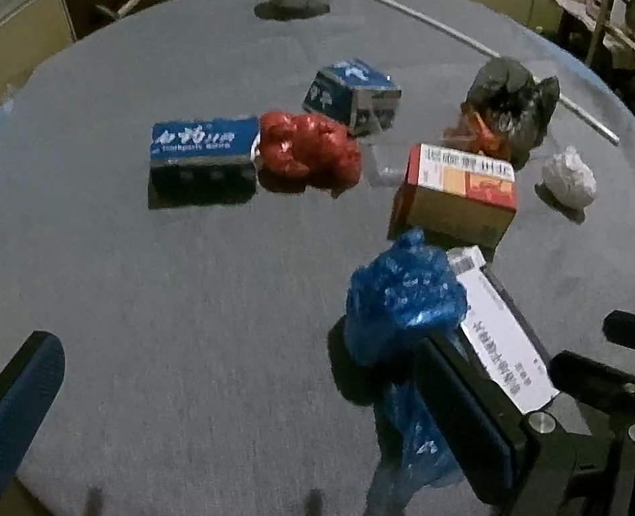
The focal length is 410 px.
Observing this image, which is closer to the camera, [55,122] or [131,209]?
[131,209]

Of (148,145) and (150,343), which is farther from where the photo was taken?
(148,145)

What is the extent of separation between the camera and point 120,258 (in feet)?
0.906

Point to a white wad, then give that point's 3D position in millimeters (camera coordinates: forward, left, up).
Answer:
(568,176), at (302, -221, 62)

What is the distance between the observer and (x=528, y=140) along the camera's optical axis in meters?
0.334

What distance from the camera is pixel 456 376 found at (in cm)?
10.0

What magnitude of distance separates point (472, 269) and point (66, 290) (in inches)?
11.29

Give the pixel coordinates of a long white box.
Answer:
(501,334)

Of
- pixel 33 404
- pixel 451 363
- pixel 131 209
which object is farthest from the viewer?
pixel 131 209

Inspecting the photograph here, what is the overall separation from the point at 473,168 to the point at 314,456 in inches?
8.62

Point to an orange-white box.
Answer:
(458, 193)

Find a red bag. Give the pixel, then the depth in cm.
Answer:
(304,152), 31.0 cm

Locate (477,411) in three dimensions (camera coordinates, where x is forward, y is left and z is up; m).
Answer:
(0.086, -0.038, -0.036)

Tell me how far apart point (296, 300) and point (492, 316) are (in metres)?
0.130

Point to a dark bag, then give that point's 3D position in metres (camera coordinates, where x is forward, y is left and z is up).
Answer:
(511, 99), at (0.337, -0.190, 0.140)

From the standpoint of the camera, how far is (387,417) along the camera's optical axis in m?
0.219

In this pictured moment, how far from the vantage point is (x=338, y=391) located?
0.231 m

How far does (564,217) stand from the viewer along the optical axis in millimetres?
315

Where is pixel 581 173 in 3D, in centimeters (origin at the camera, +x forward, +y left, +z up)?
(29.7, -23.2, 6.4)

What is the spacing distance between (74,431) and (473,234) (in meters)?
0.301

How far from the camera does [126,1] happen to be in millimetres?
661

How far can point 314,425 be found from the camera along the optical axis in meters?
0.218

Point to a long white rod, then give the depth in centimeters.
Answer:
[443, 27], 52.4 centimeters
